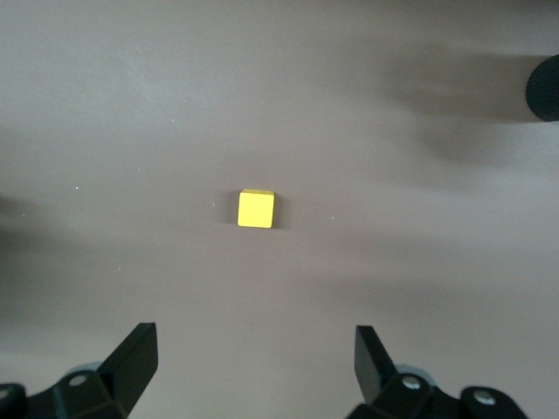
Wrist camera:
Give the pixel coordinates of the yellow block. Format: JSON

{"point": [256, 208]}

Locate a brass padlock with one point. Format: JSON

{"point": null}

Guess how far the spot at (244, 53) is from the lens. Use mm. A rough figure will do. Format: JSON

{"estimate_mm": 502}

